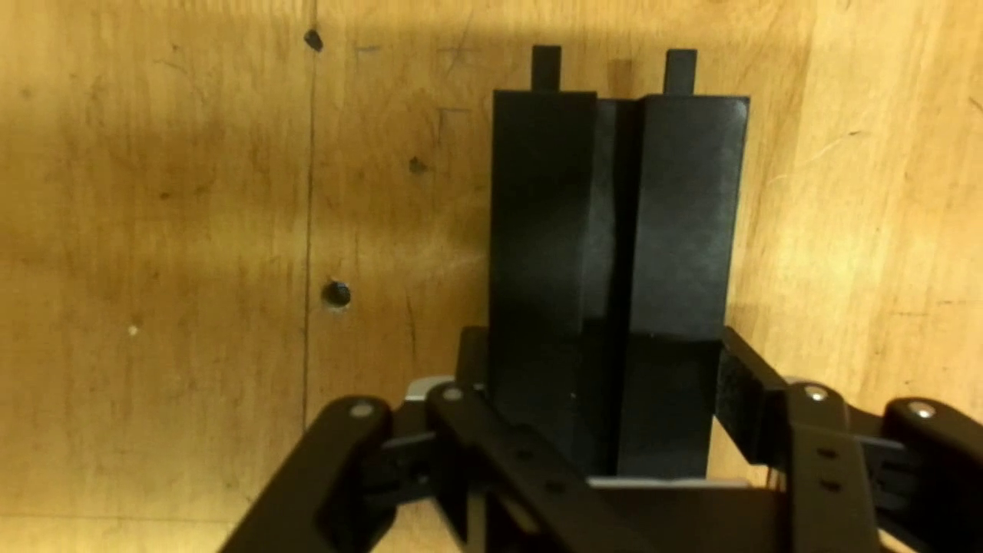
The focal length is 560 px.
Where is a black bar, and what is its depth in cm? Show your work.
Position in the image: (680, 58)
Edges: (678, 95), (681, 49)
Size in pixels = sqrt((681 - 678)^2 + (95 - 49)^2) = 46 px
Actual size ≈ 1.1 cm
Depth = focal length * actual size / size in pixels = 560 * 1.1 / 46 = 13.4 cm
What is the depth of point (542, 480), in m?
0.088
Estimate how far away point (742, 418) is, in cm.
13.9
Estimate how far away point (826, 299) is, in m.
0.190
